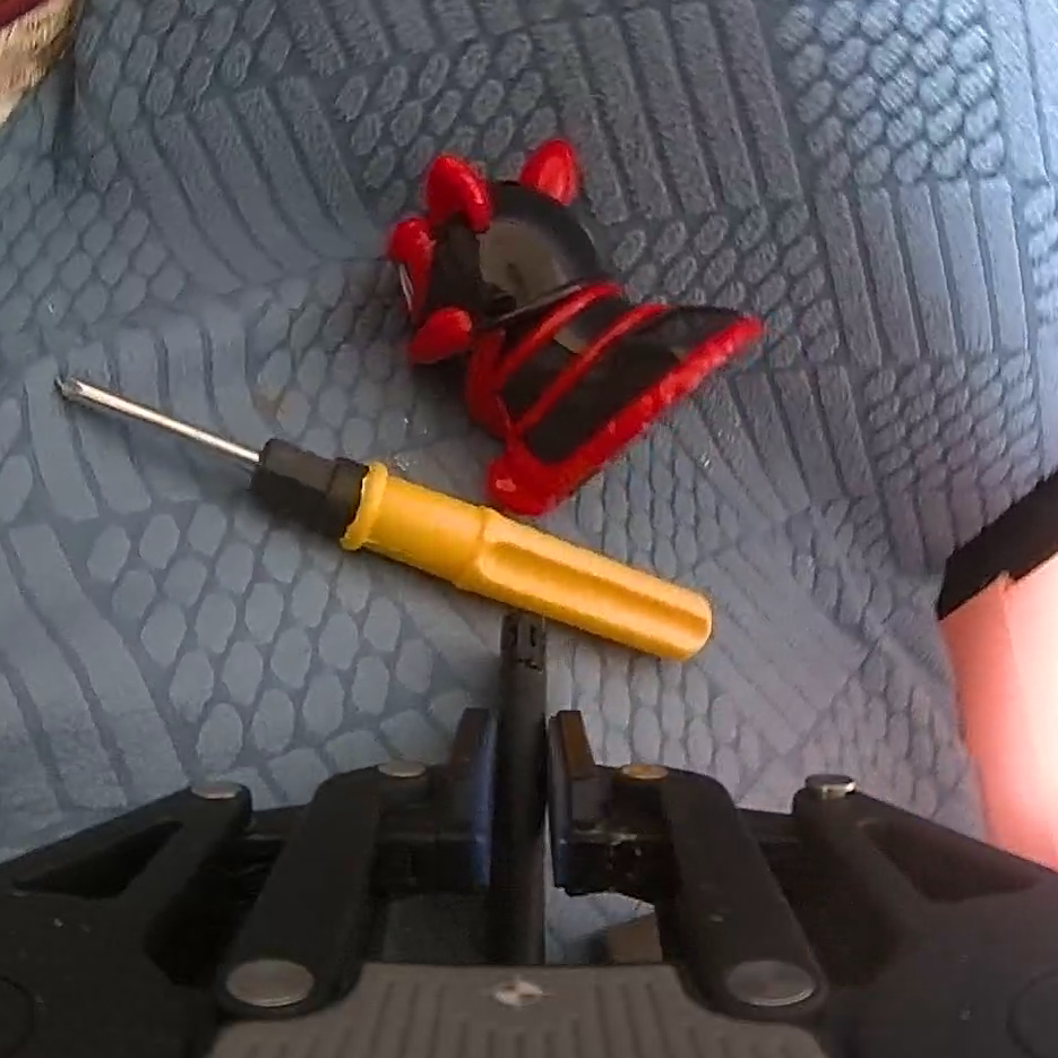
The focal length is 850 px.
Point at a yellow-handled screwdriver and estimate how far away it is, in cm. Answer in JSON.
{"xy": [357, 505], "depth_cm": 17.8}
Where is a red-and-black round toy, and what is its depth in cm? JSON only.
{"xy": [508, 285], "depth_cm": 20.1}
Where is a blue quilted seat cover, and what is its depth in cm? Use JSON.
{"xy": [986, 106], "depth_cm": 19.3}
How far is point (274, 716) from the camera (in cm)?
15.7
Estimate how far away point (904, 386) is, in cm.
26.1
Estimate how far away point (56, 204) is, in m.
0.19
